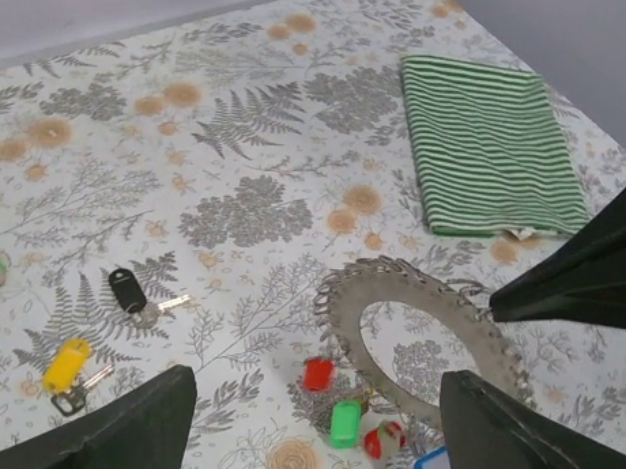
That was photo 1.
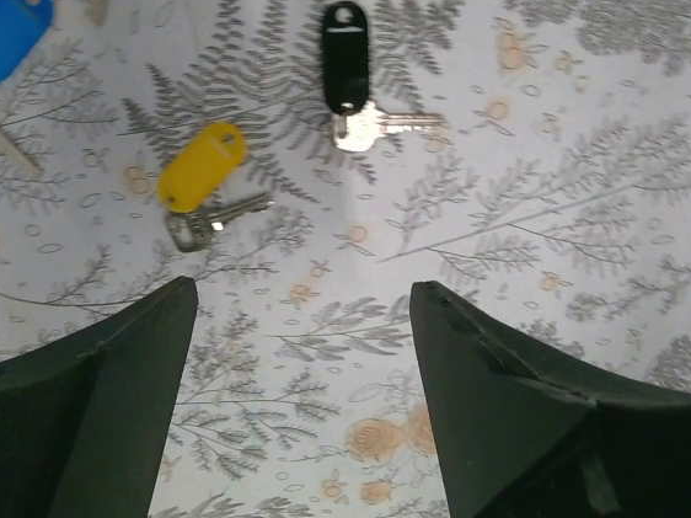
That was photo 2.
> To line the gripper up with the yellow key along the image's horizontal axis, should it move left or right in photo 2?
left
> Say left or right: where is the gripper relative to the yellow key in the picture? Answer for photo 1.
right
